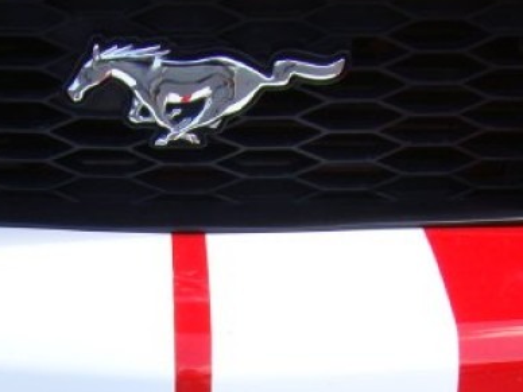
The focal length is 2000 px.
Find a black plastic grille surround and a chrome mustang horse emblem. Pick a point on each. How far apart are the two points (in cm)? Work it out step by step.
Black plastic grille surround: at (275, 162), depth ≈ 165.9 cm
Chrome mustang horse emblem: at (186, 85), depth ≈ 160.8 cm
Gap in the image plane ≈ 9.3 cm
Depth gap = 165.9 - 160.8 = 5.1 cm
Distance = √(gap in the image plane² + depth gap²) = √(9.3² + 5.1²) = 10.6 cm
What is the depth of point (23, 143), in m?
1.660
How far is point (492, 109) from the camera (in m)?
1.660
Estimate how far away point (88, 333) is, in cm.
151.8
